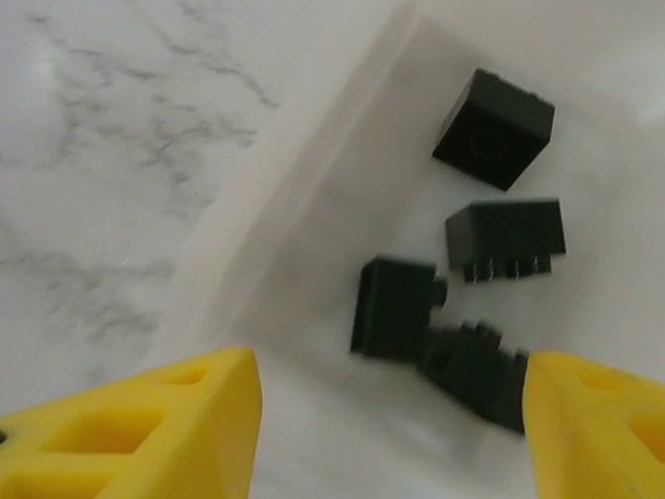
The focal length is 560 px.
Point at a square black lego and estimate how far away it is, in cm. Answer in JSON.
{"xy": [496, 131], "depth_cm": 19.3}
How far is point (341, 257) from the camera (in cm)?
20.1
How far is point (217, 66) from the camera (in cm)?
21.0
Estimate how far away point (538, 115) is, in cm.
19.2
